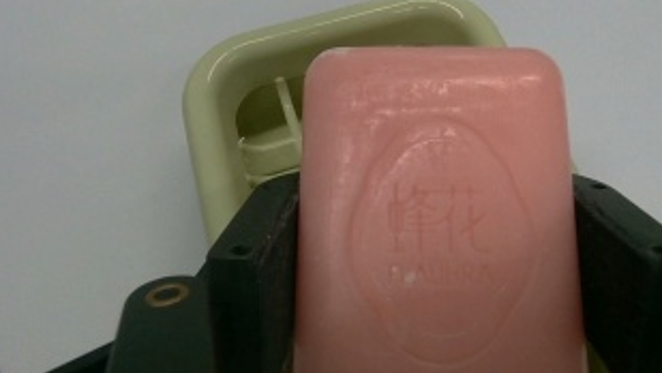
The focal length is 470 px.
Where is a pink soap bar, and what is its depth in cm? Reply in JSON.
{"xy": [440, 333], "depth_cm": 7.0}
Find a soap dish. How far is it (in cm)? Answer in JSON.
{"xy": [245, 84], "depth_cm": 12.4}
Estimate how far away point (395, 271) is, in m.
0.07
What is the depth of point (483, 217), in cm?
7.4
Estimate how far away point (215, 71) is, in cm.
11.7
